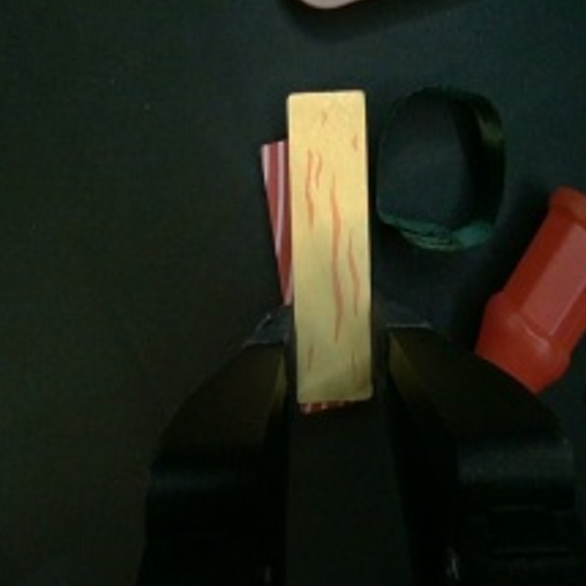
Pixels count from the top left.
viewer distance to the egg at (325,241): 0.128 meters
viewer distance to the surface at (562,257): 0.132 meters
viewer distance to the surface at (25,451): 0.179 meters
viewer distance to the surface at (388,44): 0.146 meters
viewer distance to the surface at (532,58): 0.142 meters
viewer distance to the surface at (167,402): 0.171 meters
